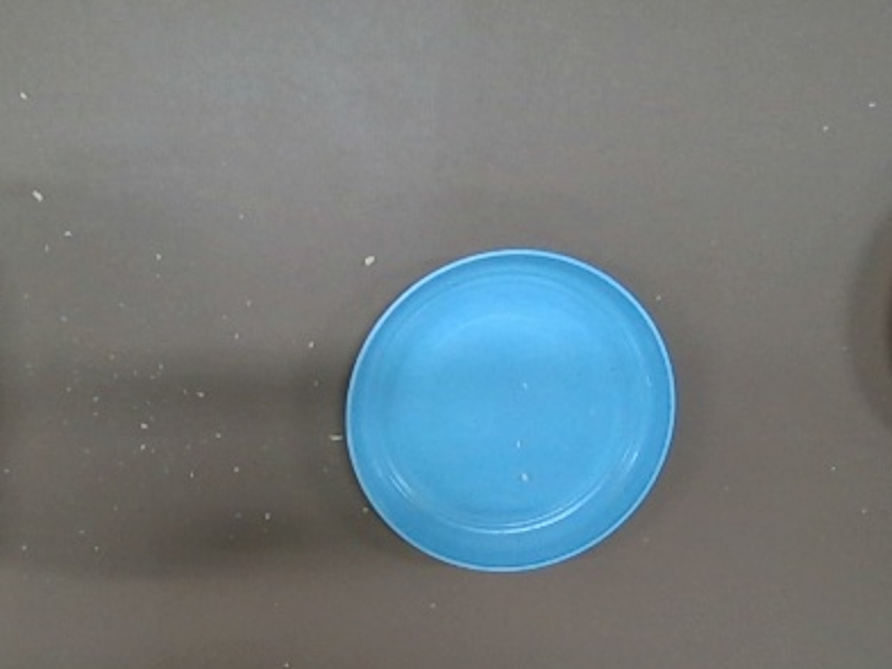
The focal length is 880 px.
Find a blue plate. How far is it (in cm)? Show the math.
Position in the image: (511, 393)
Opposite edges: (346, 410), (672, 410)
Size in the image = 672 − 346 = 326 px
Physical size ≈ 19.9 cm
Depth = focal length × physical size / size in the image = 880 × 19.9 / 326 = 53.7 cm
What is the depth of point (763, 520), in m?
0.578
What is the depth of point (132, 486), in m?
0.561
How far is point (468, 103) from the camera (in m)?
0.505
